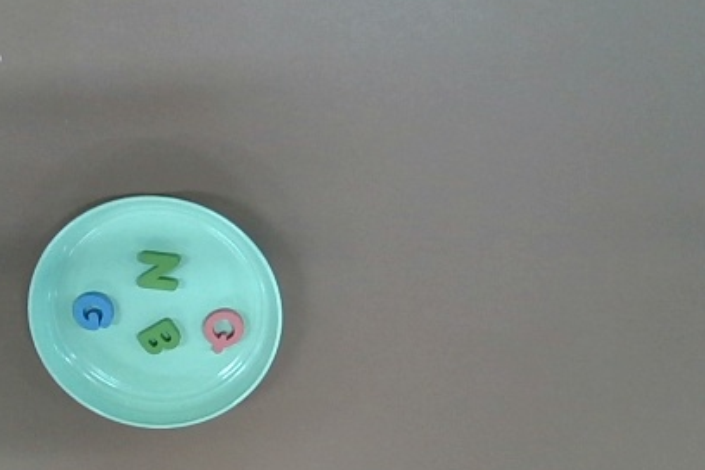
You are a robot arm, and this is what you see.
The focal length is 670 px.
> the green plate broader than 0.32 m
Nope
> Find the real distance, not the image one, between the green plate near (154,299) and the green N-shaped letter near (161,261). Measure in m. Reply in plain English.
Taking depth into account, the green plate near (154,299) and the green N-shaped letter near (161,261) are 0.035 m apart.
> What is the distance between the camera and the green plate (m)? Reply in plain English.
The photo places the green plate at a depth of 0.544 m.
